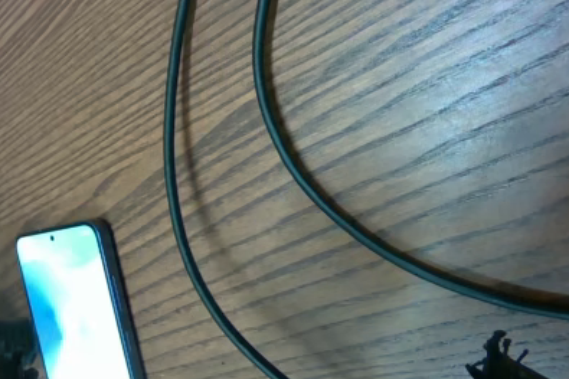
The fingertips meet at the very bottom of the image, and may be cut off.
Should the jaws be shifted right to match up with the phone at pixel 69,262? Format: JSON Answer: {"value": false}
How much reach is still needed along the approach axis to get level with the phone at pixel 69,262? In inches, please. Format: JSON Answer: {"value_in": 5.5}
